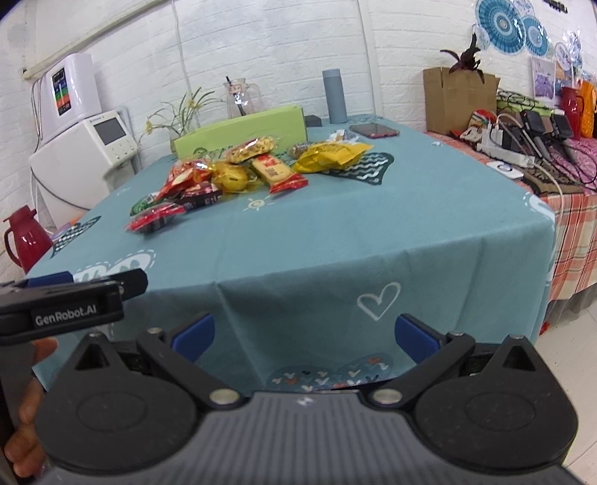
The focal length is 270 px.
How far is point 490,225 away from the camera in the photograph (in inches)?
9.29

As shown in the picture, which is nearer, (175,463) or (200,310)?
(175,463)

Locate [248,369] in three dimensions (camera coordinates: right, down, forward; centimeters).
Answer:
(-6.8, 13.9, 29.1)

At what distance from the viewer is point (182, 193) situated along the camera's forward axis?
39.3cm

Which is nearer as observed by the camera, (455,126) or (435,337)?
(435,337)

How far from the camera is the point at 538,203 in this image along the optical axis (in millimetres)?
254

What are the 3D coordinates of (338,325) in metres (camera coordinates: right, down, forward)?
(0.030, 0.076, 0.265)

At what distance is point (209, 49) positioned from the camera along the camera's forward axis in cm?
78.6

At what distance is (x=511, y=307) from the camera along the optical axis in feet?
0.880

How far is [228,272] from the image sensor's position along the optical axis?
0.244m

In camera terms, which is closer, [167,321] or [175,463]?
[175,463]

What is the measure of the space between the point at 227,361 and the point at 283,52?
987 millimetres

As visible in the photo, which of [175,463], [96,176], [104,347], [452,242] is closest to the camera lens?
[175,463]

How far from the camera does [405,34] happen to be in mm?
780

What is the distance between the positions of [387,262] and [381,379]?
0.197 m

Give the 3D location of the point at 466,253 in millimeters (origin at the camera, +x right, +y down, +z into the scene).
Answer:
(150, 5, 234)

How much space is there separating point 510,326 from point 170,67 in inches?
48.35

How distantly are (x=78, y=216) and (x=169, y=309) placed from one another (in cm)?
99.7

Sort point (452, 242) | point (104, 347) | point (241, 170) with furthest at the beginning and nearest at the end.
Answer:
1. point (241, 170)
2. point (452, 242)
3. point (104, 347)

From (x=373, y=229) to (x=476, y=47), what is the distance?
0.970 meters

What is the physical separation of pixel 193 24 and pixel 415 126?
0.962m

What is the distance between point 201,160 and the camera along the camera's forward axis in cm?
47.2

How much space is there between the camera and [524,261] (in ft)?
0.776
